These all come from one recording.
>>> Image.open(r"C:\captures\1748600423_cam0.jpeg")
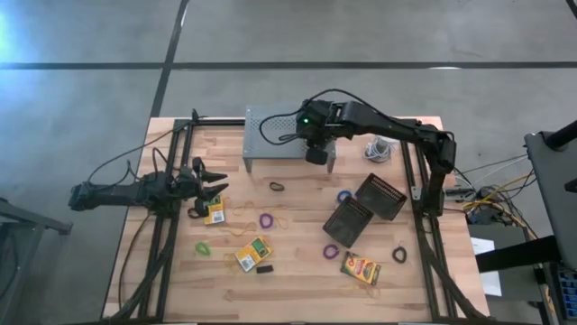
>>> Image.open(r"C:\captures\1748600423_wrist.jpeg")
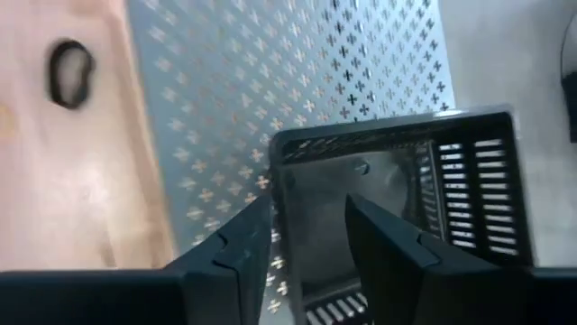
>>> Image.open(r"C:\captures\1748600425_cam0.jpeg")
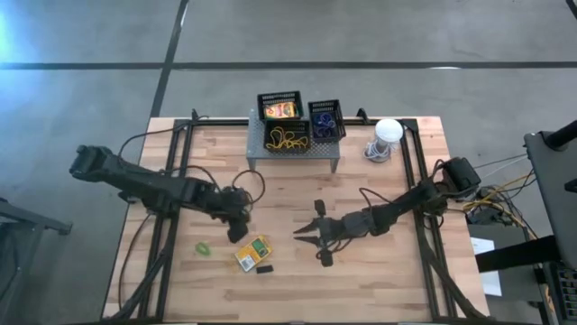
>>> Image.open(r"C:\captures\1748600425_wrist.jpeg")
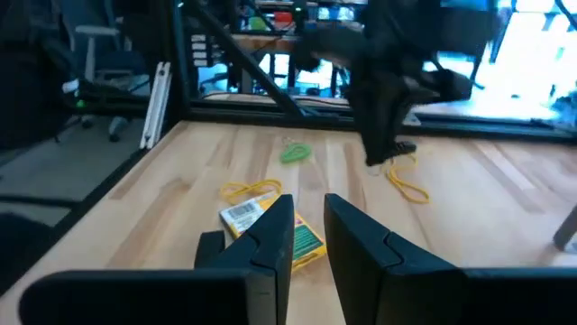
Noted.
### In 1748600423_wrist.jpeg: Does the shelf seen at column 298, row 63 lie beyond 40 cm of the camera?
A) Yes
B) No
B)

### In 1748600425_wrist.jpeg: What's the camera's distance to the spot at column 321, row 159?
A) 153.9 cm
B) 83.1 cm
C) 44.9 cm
C)

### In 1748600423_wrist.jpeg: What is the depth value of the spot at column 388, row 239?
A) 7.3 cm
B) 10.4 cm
A)

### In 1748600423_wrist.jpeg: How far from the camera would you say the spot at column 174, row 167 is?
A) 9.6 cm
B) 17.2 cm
B)

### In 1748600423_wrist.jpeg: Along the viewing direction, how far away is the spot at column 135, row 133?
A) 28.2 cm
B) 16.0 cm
A)

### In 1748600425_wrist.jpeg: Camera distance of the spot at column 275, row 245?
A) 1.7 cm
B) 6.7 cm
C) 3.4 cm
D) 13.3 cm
B)

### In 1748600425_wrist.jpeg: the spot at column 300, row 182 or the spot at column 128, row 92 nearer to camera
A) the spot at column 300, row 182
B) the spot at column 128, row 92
A)

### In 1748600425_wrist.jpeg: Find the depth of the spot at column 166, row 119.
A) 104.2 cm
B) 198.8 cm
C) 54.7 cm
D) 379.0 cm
C)

